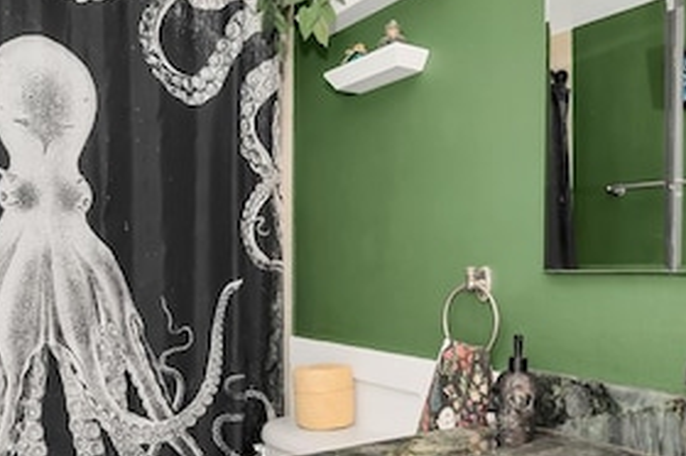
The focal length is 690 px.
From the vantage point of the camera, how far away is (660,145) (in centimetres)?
128

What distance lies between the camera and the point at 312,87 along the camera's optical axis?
229cm

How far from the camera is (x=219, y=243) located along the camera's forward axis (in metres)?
2.15

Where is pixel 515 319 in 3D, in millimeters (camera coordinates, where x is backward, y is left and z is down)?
(-1503, -381, 208)

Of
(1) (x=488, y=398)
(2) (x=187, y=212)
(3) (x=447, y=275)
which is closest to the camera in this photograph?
(1) (x=488, y=398)

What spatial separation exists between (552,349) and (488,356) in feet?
0.45

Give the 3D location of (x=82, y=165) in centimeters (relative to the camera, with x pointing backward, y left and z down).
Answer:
(-196, 71, -16)

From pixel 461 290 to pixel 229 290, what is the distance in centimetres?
82

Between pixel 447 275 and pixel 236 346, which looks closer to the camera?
pixel 447 275

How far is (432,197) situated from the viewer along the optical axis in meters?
1.77

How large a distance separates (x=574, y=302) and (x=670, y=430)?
1.06ft

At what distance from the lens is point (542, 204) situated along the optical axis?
147 cm

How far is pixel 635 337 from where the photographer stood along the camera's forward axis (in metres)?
1.27

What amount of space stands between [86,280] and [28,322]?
19cm

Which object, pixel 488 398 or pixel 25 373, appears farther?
pixel 25 373

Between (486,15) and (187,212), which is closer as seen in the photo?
(486,15)

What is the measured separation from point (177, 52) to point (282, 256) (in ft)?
2.24

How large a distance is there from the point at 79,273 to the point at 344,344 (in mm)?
769

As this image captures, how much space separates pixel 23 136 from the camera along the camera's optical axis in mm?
1897

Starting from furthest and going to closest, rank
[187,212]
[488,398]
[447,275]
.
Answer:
[187,212], [447,275], [488,398]

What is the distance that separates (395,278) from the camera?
1873 mm

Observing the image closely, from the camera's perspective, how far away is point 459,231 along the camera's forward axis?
5.52ft

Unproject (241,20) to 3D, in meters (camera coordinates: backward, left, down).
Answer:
(-2.27, 0.31, -0.62)
